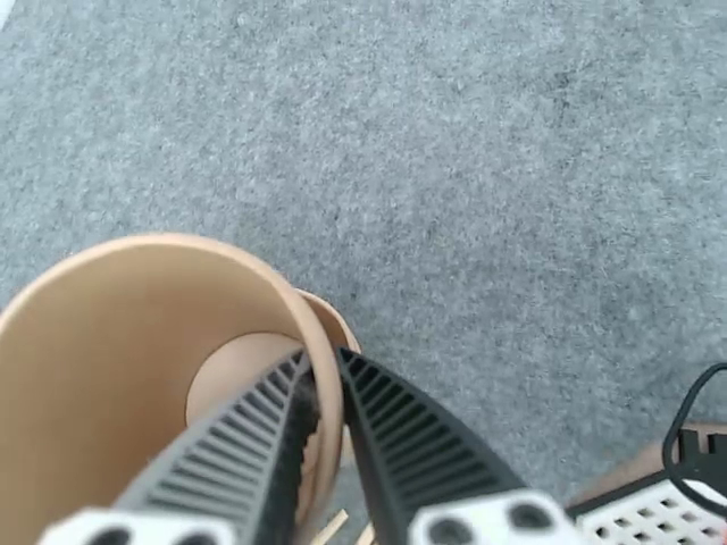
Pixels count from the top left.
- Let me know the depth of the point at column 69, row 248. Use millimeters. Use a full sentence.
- Seen from the camera, the point at column 69, row 248 lies at a depth of 367 mm.
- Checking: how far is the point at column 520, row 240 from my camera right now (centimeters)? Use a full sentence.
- The range from the camera to the point at column 520, row 240 is 30.2 cm.
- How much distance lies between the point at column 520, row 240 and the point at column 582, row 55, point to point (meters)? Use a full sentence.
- The Euclidean distance from the point at column 520, row 240 to the point at column 582, row 55 measures 0.140 m.
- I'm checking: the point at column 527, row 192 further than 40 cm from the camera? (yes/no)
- No
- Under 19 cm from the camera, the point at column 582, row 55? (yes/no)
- No
